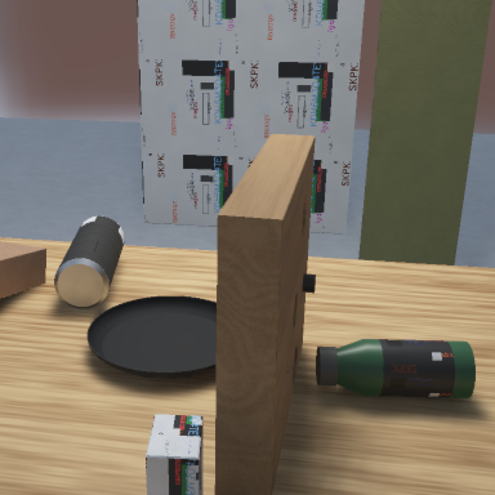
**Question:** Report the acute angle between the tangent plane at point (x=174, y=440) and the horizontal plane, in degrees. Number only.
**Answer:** 0

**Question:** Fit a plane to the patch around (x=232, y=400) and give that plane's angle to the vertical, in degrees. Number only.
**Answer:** 0

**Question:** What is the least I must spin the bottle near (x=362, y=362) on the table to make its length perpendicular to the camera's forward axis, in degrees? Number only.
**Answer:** 1

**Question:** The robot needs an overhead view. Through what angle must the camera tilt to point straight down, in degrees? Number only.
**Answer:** 69

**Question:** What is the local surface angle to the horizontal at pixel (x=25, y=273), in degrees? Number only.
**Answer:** 90

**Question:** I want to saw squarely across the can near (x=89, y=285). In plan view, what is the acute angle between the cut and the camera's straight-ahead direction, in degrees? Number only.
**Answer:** 87

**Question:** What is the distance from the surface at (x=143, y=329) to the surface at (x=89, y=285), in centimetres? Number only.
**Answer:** 7

